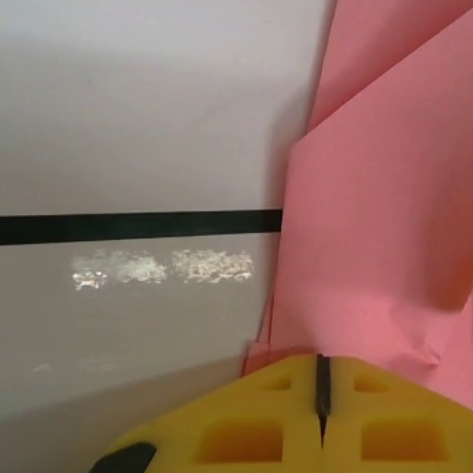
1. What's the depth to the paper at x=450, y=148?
4.6 inches
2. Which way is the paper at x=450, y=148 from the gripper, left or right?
right
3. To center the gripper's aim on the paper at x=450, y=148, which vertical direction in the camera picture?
up
